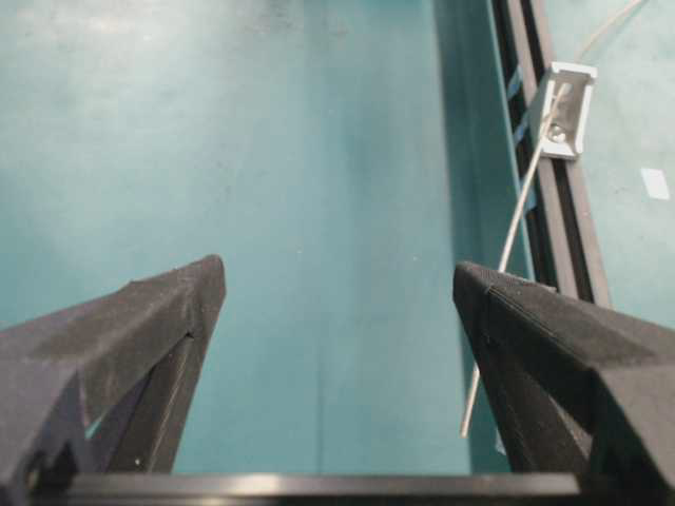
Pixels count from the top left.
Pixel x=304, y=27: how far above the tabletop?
Its height is 0.0 centimeters.
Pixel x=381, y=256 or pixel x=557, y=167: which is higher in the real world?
It's pixel x=557, y=167.
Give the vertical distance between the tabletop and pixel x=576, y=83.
Its height is 5.6 centimeters.
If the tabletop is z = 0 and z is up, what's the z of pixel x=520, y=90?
It's 3.2 centimeters up.
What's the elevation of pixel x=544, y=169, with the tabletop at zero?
Its height is 3.6 centimeters.
